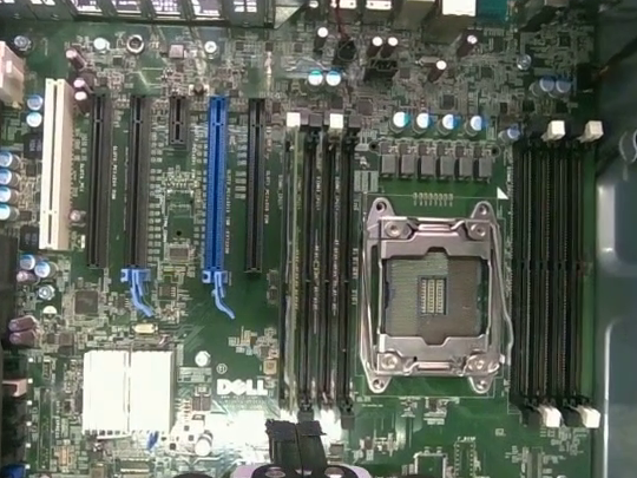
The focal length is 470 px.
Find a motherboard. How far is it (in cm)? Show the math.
Pixel: (316, 217)
Endpoints: (16, 277), (590, 267)
Size in the image = √((590 − 16)² + (277 − 267)²) = 574 px
True size ≈ 30.5 cm
Distance from the camera = focal length × true size ÷ size in the image = 470 × 30.5 ÷ 574 = 25.0 cm
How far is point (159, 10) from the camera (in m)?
0.24
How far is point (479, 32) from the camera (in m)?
0.26
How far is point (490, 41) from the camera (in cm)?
25.5
